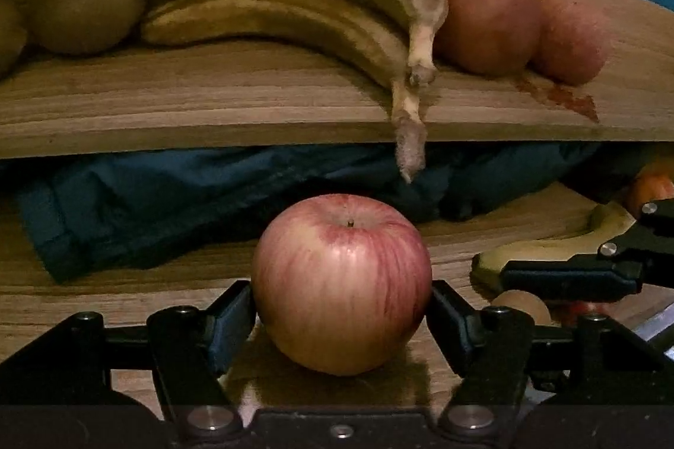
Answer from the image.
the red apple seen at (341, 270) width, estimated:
6 centimetres
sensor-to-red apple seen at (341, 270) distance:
12 centimetres
